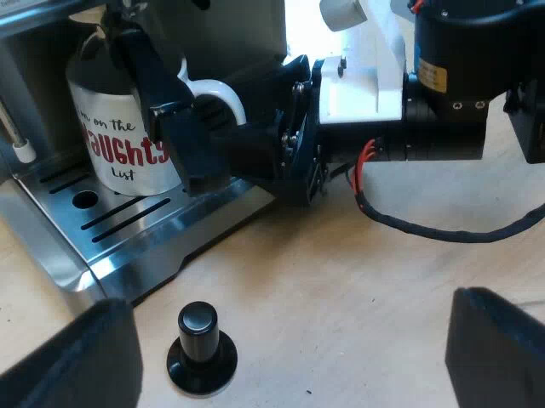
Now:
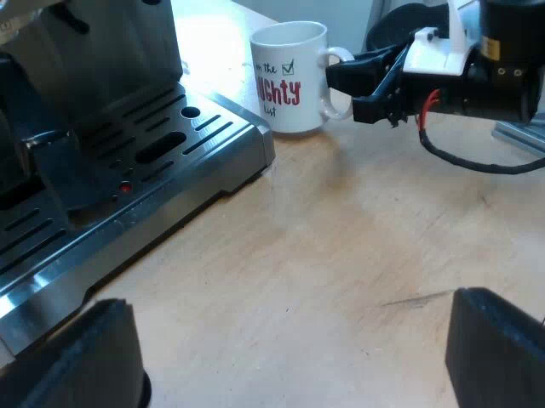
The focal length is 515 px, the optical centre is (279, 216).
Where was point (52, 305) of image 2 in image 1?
[149, 270]
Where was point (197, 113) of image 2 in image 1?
hidden
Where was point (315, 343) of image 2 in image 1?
[400, 340]
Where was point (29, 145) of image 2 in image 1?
[156, 113]
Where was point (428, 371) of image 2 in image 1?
hidden
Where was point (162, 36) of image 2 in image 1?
[271, 16]
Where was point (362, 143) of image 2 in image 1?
hidden
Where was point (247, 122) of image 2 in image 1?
hidden
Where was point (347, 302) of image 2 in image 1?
[436, 302]
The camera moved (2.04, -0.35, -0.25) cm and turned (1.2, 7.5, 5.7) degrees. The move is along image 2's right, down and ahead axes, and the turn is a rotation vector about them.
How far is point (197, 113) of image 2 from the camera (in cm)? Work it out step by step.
Match in image 1: hidden, so can't triangulate
Estimated depth ~ 50.3 cm
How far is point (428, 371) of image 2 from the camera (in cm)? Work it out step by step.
Match in image 1: hidden, so can't triangulate
Estimated depth ~ 39.6 cm
